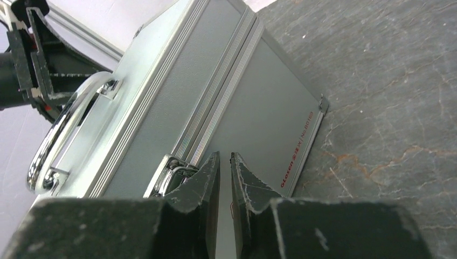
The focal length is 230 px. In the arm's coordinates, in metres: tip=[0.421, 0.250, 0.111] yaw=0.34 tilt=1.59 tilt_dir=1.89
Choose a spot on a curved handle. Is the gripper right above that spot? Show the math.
Curved handle: pixel (43, 175)
Spot straight below the gripper: (300, 202)
Error right in the picture ≈ -0.084 m
Error up in the picture ≈ -0.013 m (as if seen from straight overhead; perspective puts the point's pixel above the landing spot)
Picture right, in the arm's axes = (cos(yaw), sin(yaw)) = (cos(0.34), sin(0.34)) = (0.943, 0.333)
Picture up, in the arm's axes = (-sin(yaw), cos(yaw)) = (-0.333, 0.943)
Move = error right × picture right + error up × picture up = -0.084 × (0.943, 0.333) + (-0.013) × (-0.333, 0.943) = (-0.075, -0.040) m
New position = tip + move = (0.421, 0.250) + (-0.075, -0.040) = (0.346, 0.210) m
Distance to move = √((-0.075)² + (-0.040)²) = 0.085 m
Lined up (within 0.02 m)? 0.085 ≥ 0.02, so no
